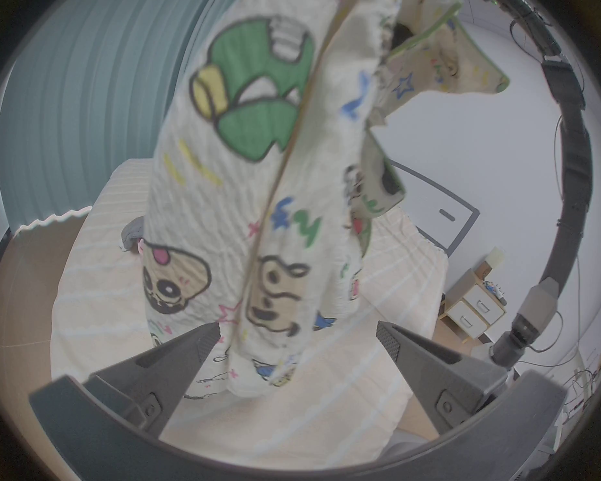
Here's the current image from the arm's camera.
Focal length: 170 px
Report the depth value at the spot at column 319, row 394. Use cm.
Roughly 19.7 cm

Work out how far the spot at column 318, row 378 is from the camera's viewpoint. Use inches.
Roughly 8.6 in

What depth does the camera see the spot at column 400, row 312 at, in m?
Roughly 0.414 m

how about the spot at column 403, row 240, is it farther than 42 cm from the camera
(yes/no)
Yes

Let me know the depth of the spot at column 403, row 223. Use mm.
Roughly 1094 mm

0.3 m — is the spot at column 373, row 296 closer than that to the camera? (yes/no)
No

